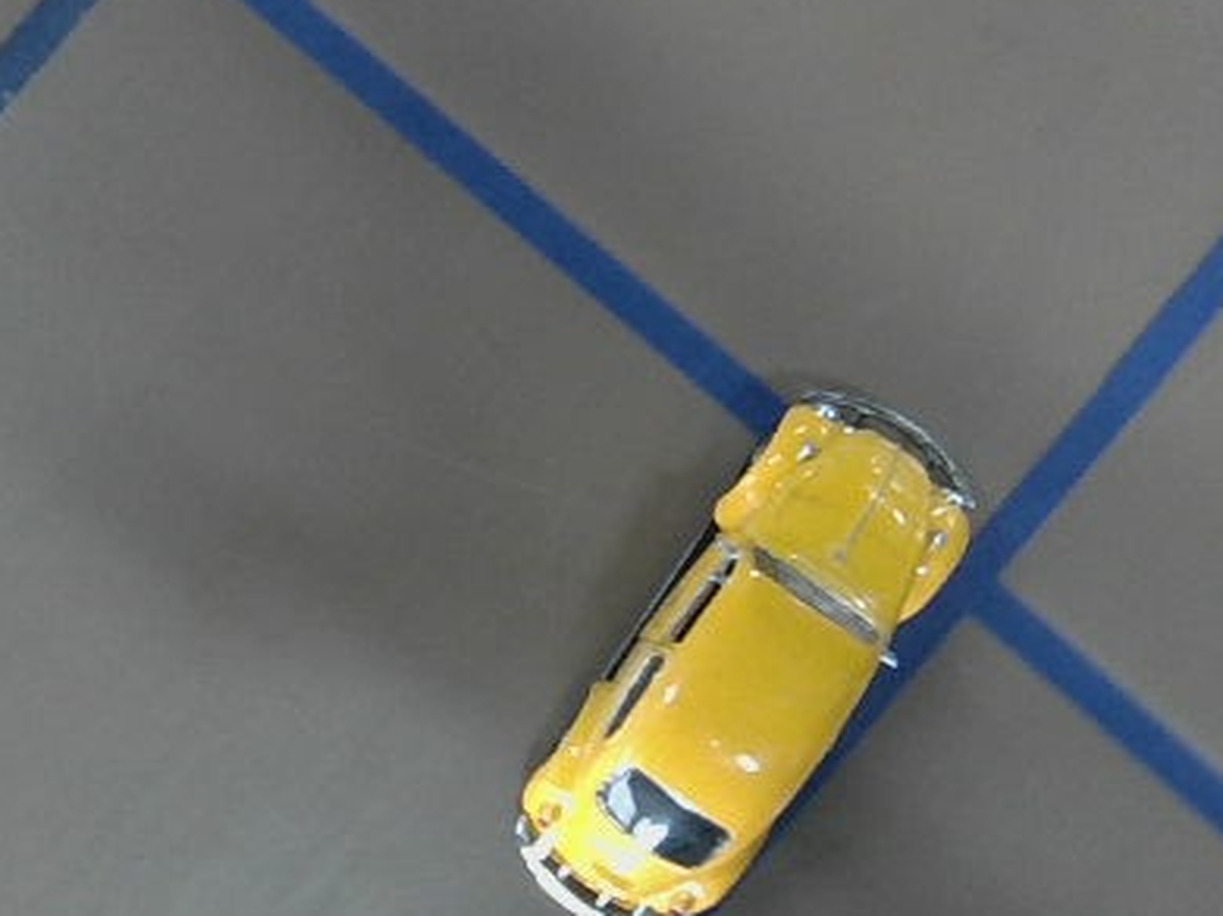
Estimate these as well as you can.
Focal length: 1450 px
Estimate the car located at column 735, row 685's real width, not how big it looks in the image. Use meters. approx. 0.047 meters
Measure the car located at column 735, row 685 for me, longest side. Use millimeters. approx. 134 millimeters
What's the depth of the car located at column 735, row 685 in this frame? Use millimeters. approx. 287 millimeters
